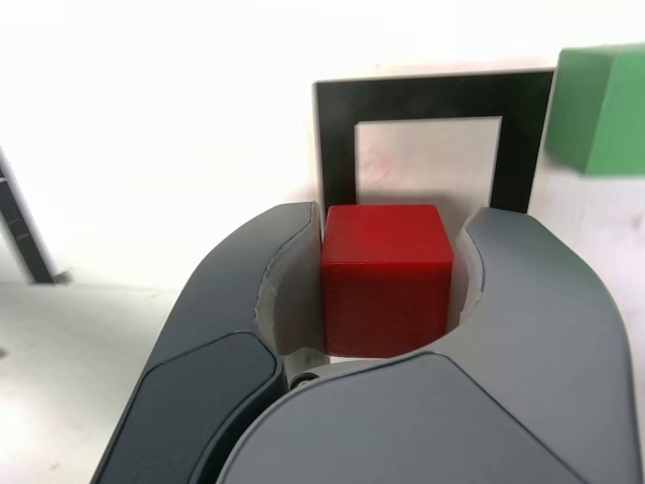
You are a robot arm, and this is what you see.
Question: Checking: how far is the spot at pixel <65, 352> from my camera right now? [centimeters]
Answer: 27.5

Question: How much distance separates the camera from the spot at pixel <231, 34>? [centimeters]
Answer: 16.5

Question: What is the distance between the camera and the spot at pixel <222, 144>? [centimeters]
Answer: 18.8

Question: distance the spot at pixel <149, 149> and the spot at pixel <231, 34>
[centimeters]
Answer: 6.9

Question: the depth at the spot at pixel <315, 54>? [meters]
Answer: 0.165

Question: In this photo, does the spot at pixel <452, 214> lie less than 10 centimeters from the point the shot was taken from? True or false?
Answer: false

